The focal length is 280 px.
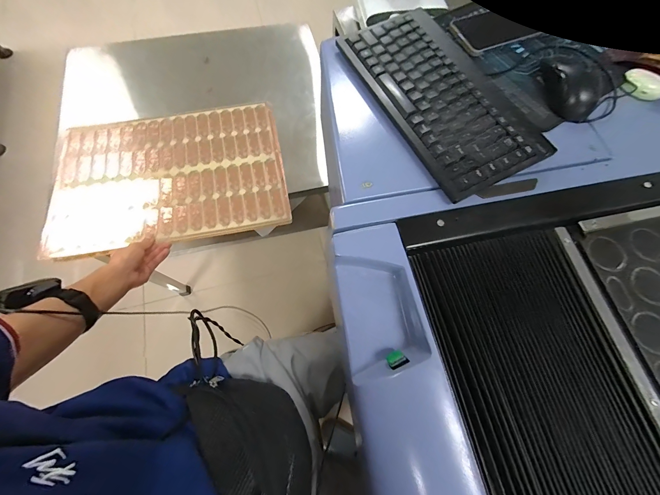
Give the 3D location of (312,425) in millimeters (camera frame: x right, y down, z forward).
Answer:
(-29, 289, 453)

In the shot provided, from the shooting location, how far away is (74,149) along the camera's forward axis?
66.9 centimetres

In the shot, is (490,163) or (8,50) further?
(8,50)

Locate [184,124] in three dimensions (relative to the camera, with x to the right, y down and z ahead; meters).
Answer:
(-0.373, -0.315, 0.715)

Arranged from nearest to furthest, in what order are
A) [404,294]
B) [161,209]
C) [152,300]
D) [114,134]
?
1. [404,294]
2. [161,209]
3. [114,134]
4. [152,300]

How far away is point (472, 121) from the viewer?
347 millimetres

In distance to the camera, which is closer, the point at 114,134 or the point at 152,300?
the point at 114,134

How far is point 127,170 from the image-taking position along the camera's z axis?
65.2 cm

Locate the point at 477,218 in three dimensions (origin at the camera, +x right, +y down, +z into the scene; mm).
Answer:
(172, -34, 325)

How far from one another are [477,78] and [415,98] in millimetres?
91

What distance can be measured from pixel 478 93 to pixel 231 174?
1.728 feet

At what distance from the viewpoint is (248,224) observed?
62.0 centimetres

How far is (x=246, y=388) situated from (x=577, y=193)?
1.640 ft

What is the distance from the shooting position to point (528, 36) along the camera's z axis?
0.426 meters

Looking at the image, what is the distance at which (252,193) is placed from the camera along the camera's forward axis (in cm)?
65.0

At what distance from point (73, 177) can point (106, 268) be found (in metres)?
0.348

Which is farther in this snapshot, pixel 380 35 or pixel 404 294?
pixel 380 35

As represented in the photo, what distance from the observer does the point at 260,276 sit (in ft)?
4.211

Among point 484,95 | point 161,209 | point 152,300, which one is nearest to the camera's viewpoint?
point 484,95

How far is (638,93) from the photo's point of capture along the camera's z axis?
1.395 ft

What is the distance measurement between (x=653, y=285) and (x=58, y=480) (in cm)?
54.1

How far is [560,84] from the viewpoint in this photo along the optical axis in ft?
1.292

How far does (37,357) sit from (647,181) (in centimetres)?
79.3
